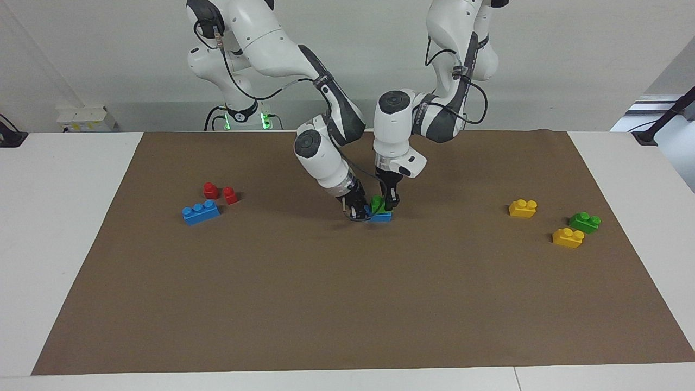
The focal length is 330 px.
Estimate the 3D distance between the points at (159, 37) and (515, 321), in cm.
182.8
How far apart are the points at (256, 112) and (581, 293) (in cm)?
122.8
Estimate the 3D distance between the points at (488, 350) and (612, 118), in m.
2.074
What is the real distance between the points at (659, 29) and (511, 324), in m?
1.803
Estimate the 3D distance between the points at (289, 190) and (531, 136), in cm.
91.5
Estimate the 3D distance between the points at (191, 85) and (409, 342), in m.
1.666
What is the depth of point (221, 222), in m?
1.005
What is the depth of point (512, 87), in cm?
190.0
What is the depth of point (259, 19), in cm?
73.3
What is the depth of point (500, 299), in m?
0.882
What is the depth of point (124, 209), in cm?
102.3
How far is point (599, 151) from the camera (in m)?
1.212
